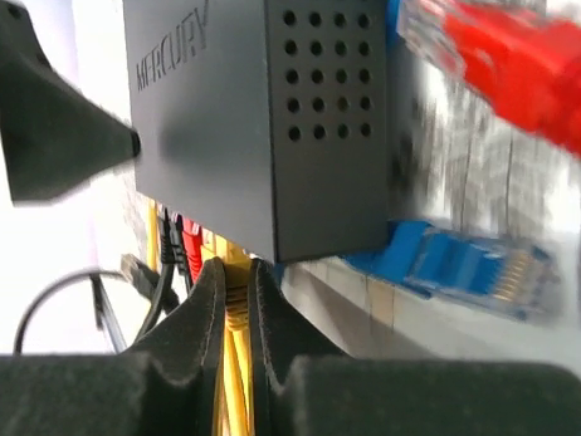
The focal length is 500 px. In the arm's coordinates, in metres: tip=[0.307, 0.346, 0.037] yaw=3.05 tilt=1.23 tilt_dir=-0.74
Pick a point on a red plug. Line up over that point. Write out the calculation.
Red plug: at (547, 74)
Going straight down, the gripper lands at: (299, 262)
Error right in the picture ≈ 0.084 m
Error up in the picture ≈ 0.058 m
Picture right, in the arm's axes = (cos(yaw), sin(yaw)) = (cos(3.05), sin(3.05)) = (-0.996, 0.091)
Picture up, in the arm's axes = (-sin(yaw), cos(yaw)) = (-0.091, -0.996)
Move = error right × picture right + error up × picture up = 0.084 × (-0.996, 0.091) + 0.058 × (-0.091, -0.996) = (-0.089, -0.050) m
New position = tip + move = (0.307, 0.346) + (-0.089, -0.050) = (0.218, 0.296) m
Distance to move = √((-0.089)² + (-0.050)²) = 0.102 m
Lined up before moving (within 0.02 m)? 0.102 ≥ 0.02, so no
